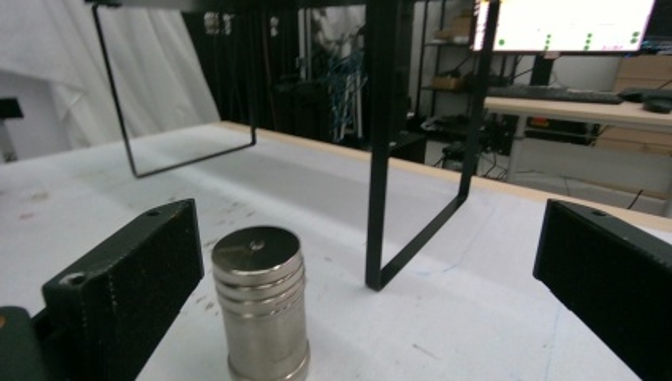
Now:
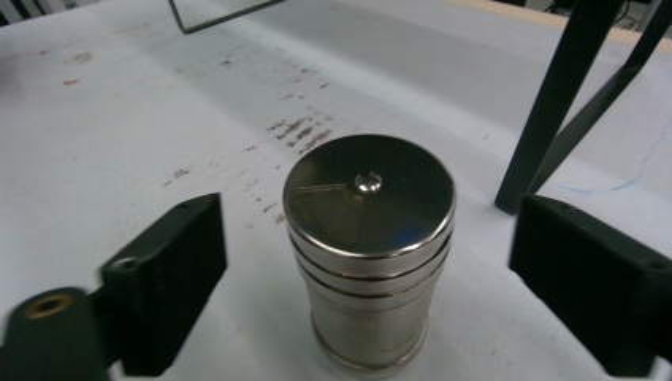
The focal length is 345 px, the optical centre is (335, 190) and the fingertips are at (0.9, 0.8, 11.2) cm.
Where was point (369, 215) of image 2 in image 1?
[255, 257]
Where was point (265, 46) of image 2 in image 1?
[205, 187]
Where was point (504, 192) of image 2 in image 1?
[368, 274]
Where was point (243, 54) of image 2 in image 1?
[186, 193]
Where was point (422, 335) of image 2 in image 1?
[304, 360]
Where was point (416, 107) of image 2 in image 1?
[317, 226]
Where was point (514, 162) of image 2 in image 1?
[368, 251]
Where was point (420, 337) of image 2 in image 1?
[303, 361]
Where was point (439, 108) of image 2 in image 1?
[333, 227]
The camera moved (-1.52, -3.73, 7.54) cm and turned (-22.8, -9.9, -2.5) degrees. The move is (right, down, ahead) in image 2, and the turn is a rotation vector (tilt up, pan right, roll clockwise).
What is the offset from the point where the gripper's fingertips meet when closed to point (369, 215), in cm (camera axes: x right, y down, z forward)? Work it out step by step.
Same point in image 1: (255, 257)
Lens distortion: small
With the camera's turn undone = (255, 257) rotated by (22.8, 9.9, 2.5) degrees = (317, 115)
Disparity in y = 115 - 215 = -100 px
Pixels from centre = 115 - 190 = -75 px
Depth = (focal length × move down - pixels from centre × move ahead) / disparity = (345 × (-3.73) - (-75) × 7.54) / (-100) = (-1286.85 - (-565.5)) / (-100) = -721.35 / (-100) = 7.2 cm
Right of the camera = (x - centre x) × depth / focal length = (369 - 335) × 7.2 / 345 = 0.7 cm
Down from the camera = (y - centre y) × depth / focal length = (215 - 190) × 7.2 / 345 = 0.5 cm
From the fingertips = (right, down, depth) - fingertips = (0.7, 0.5, 7.2) - (0.9, 0.8, 11.2) = (-0.2, -0.3, -4.0) cm
Between the fingers? maybe
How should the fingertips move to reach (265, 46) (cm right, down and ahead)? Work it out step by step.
Same point in image 1: (205, 187)
Lens distortion: small
With the camera's turn undone = (205, 187) rotated by (22.8, 9.9, 2.5) degrees = (265, 40)
Disparity in y = 40 - 46 = -6 px, too small to triangulate
Estimated depth ≈ 32.7 cm
Right of the camera = (x - centre x) × depth / focal length = (265 - 335) × 32.7 / 345 = -6.6 cm
Down from the camera = (y - centre y) × depth / focal length = (46 - 190) × 32.7 / 345 = -13.6 cm
From the fingertips = (right, down, depth) - fingertips = (-6.6, -13.6, 32.7) - (0.9, 0.8, 11.2) = (-7.5, -14.4, 21.5) cm
Between the fingers? no
